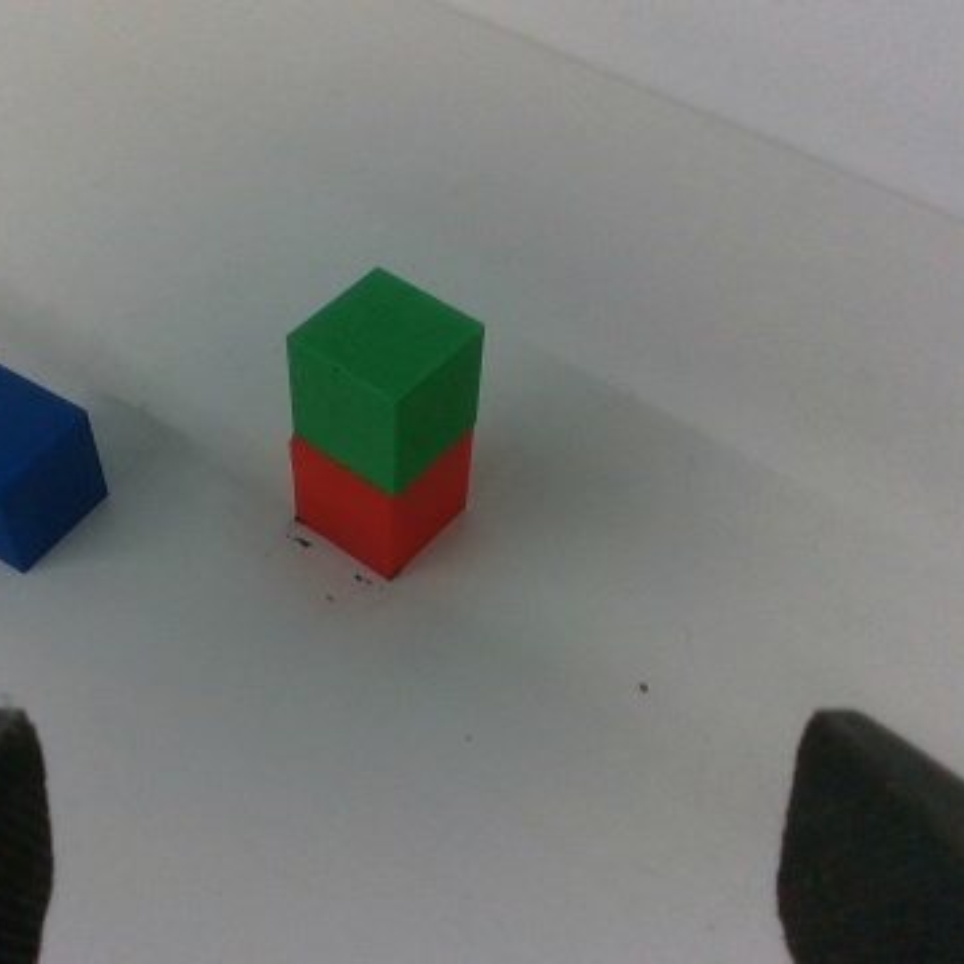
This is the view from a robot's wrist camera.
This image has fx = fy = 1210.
the blue cube at pixel column 4, row 453 horizontal side vs hand: Left
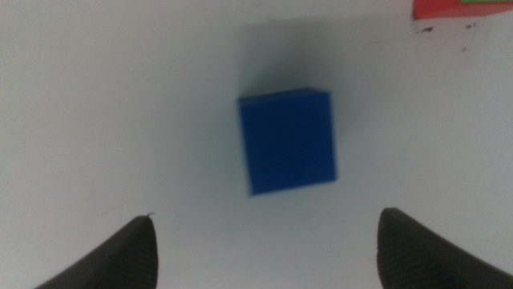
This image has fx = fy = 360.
the blue cube horizontal side vs hand: Right
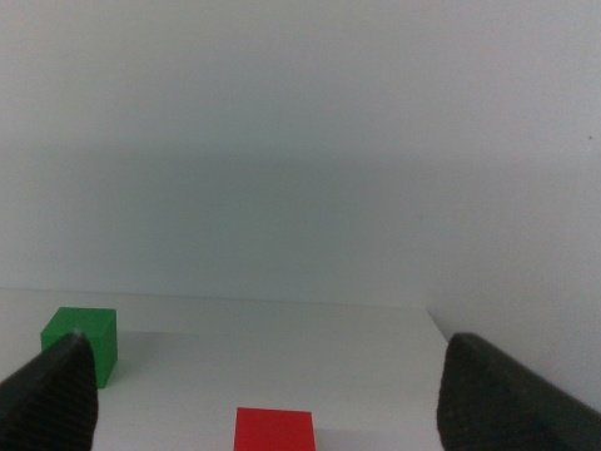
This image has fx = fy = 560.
the green cube horizontal side vs hand: Left
